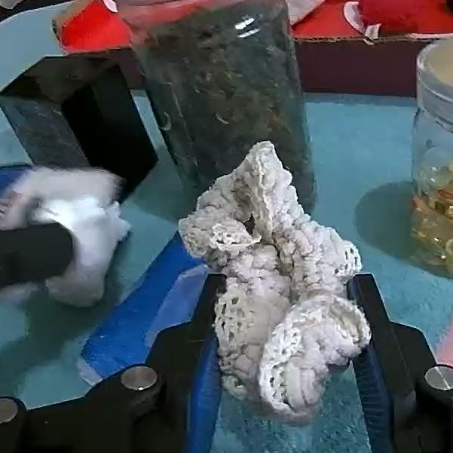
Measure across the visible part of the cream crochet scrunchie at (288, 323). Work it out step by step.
Real size: about 3.8 cm
Edge pixels: (217, 301), (360, 260)
Apparent size = sqrt((360 - 217)^2 + (301 - 260)^2) = 149 px
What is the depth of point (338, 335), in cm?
8.6
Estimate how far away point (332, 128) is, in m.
0.245
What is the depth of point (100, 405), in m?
0.068
